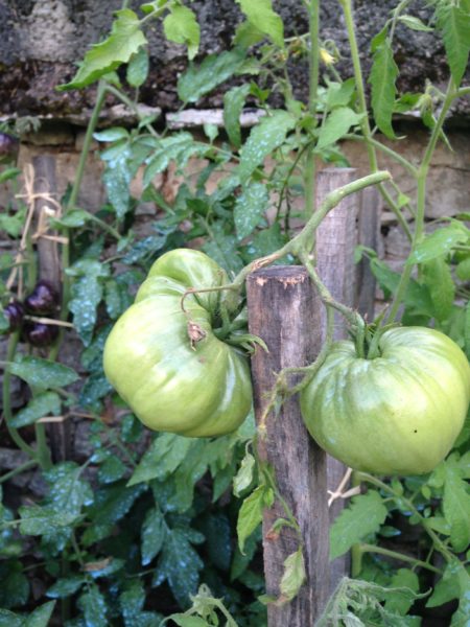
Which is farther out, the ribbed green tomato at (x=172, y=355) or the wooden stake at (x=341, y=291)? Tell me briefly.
The wooden stake, I'd say.
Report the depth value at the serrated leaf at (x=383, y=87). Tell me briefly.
Around 70.8 cm.
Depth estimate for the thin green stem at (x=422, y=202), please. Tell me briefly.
The camera is 79.0 cm from the thin green stem at (x=422, y=202).
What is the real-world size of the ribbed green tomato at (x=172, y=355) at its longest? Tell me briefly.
9.9 cm end to end.
